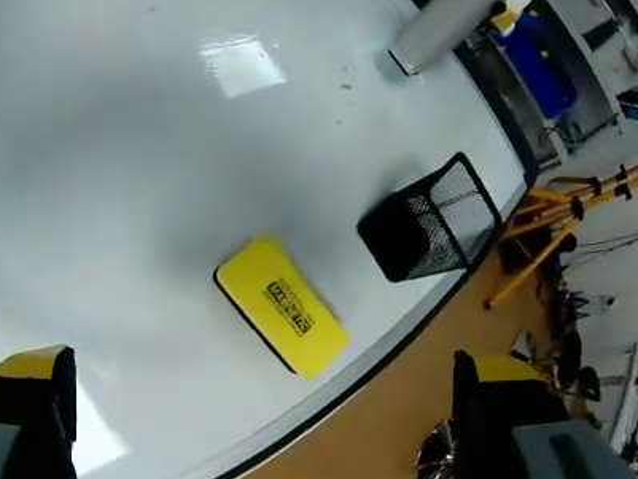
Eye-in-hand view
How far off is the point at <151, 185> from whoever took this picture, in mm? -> ~235 mm
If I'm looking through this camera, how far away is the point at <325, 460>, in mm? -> ~1031 mm
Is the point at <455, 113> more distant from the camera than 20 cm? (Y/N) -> Y
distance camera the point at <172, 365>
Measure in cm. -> ~21.5 cm
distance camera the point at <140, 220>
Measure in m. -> ~0.226 m
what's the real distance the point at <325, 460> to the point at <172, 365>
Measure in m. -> ~1.093 m
